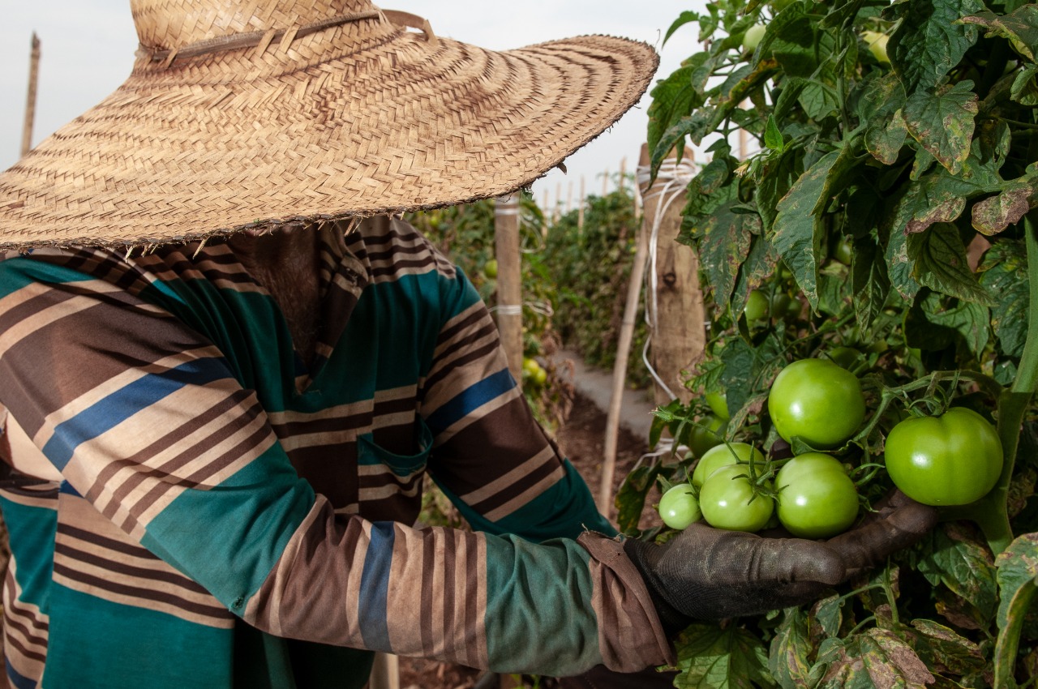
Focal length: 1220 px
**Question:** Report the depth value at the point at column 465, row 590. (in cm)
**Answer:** 84.3 centimeters

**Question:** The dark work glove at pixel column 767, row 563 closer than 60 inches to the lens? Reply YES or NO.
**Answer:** YES

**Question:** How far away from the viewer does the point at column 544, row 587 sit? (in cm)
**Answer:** 85.0 centimeters

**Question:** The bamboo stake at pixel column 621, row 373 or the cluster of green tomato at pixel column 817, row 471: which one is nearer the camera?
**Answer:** the cluster of green tomato

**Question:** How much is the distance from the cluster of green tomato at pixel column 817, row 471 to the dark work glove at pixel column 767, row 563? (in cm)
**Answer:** 7.1 centimeters

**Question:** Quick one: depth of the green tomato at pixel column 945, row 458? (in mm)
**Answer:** 718 millimeters

